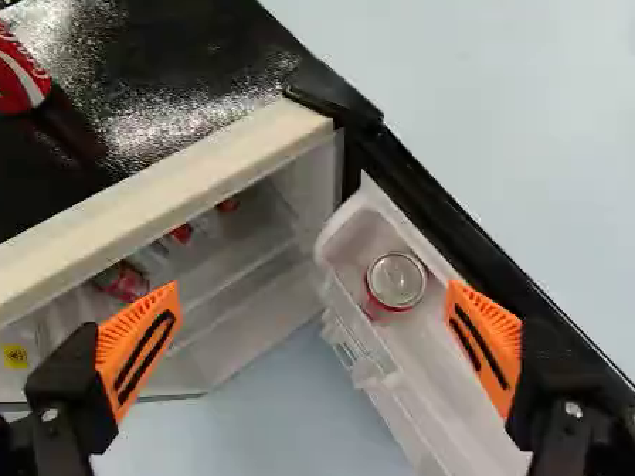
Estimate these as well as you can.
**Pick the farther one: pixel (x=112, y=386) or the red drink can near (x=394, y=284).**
red drink can near (x=394, y=284)

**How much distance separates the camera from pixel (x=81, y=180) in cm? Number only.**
27.6

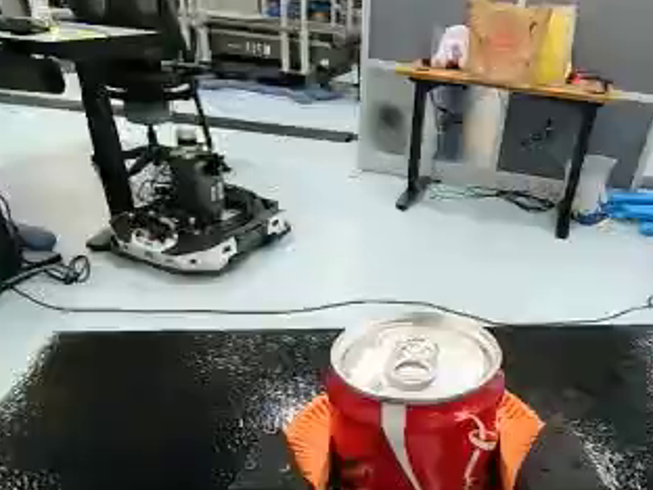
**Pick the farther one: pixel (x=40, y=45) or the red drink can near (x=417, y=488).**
pixel (x=40, y=45)

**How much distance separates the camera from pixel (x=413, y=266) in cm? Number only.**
220.5

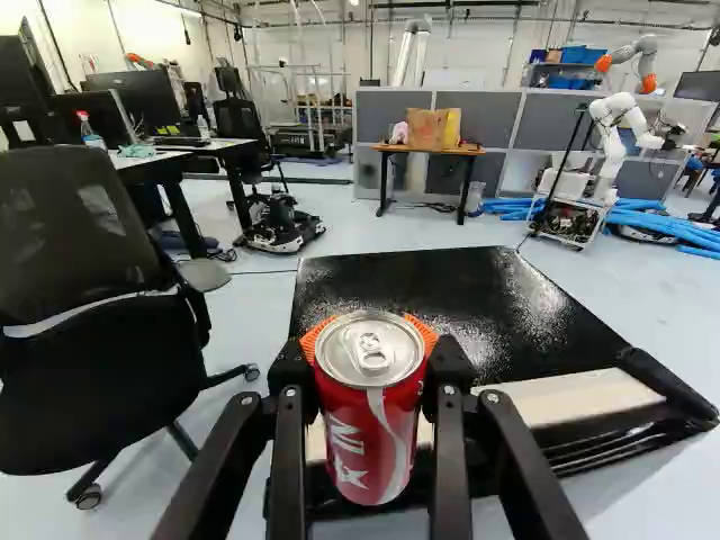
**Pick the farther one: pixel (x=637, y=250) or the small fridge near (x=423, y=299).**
pixel (x=637, y=250)

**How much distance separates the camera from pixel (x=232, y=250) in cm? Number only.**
219.6

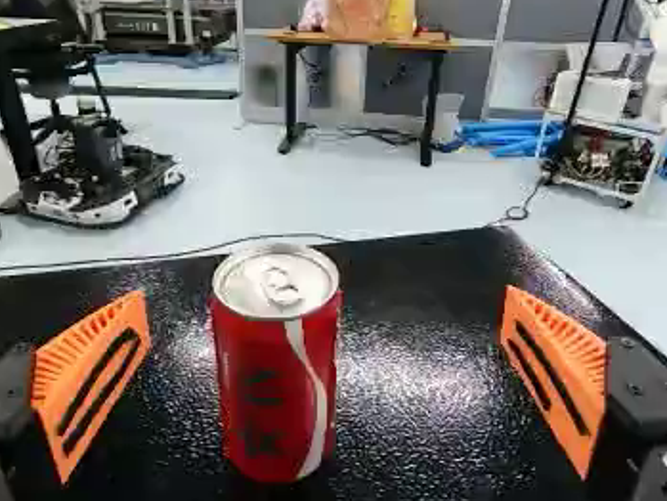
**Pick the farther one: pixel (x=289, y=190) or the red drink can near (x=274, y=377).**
pixel (x=289, y=190)

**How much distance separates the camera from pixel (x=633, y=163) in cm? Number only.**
233.9

